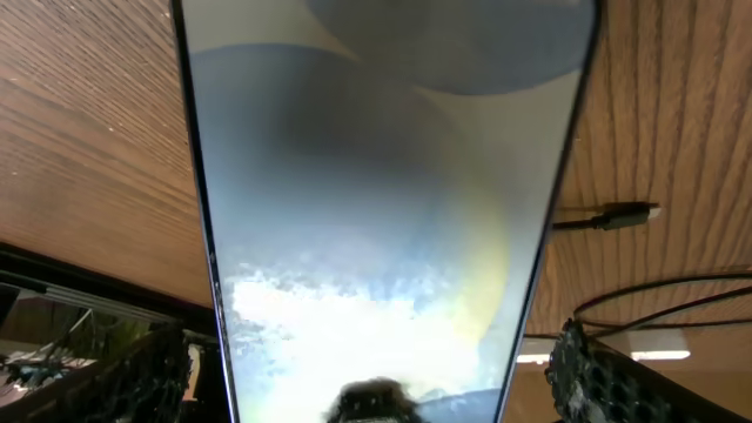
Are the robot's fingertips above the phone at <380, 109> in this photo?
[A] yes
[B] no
[B]
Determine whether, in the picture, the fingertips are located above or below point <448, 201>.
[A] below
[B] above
[A]
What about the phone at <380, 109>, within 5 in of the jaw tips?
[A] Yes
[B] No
[A]
